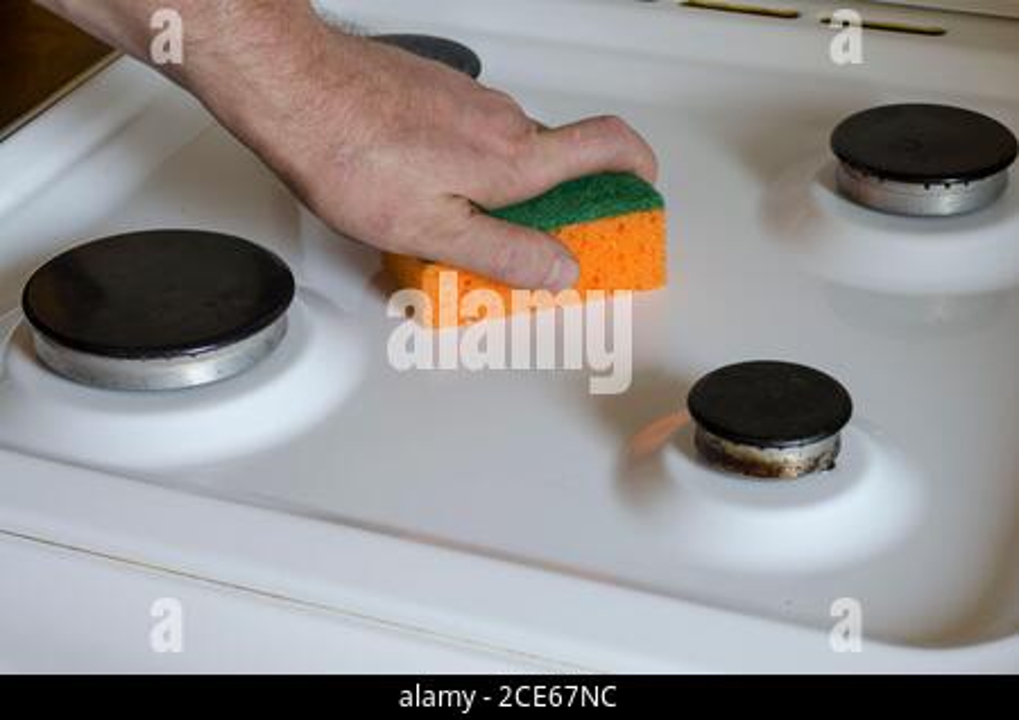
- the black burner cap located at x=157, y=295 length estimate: 0.090 metres.
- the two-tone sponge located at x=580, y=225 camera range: 0.993 metres.
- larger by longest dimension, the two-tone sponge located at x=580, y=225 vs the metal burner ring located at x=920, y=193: The two-tone sponge.
